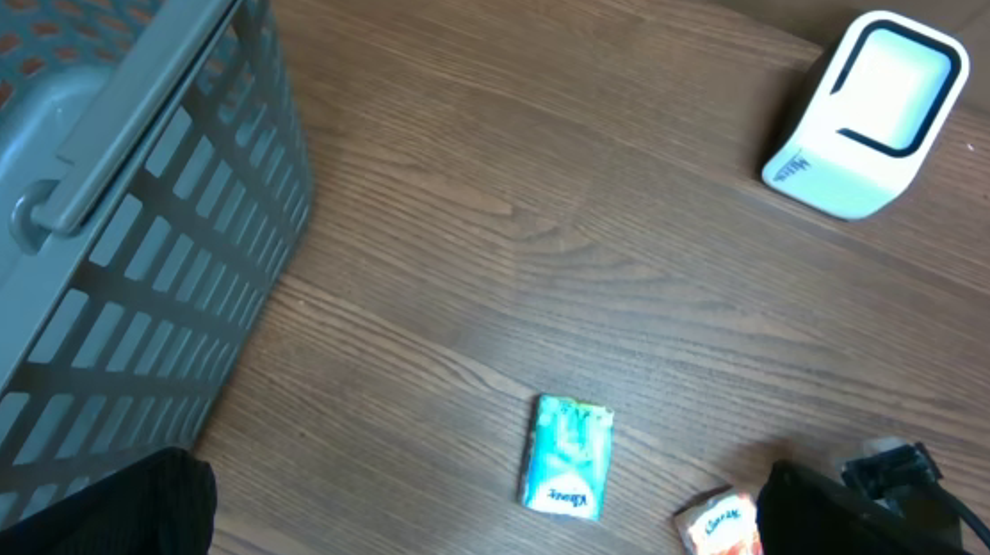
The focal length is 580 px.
* **the grey slatted basket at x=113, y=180 depth along approach from the jaw tips:** 9 cm.
* **fingertips to the pale green printed packet along approach axis:** 23 cm.
* **TCP aim correction toward the grey slatted basket:** Left by 10 cm, then up by 3 cm.
